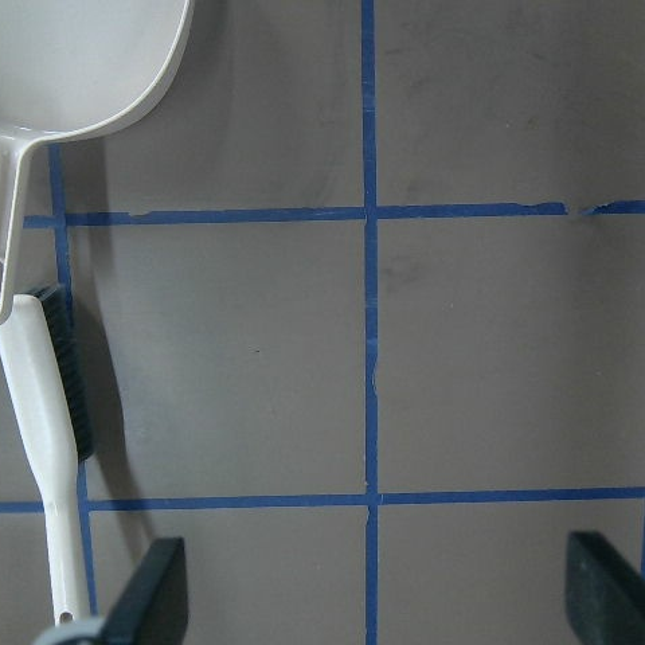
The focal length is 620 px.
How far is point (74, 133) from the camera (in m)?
0.429
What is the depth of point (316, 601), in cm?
53.9
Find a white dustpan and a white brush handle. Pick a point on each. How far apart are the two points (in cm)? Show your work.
White dustpan: pixel (18, 74), depth ~ 46.8 cm
White brush handle: pixel (23, 339), depth ~ 44.5 cm
Gap across the image ~ 20.0 cm
Depth gap = 46.8 - 44.5 = 2.3 cm
Distance = sqrt(gap across the image**2 + depth gap**2) = sqrt(20.0**2 + 2.3**2) = 20.1 cm
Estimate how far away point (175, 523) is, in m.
0.528
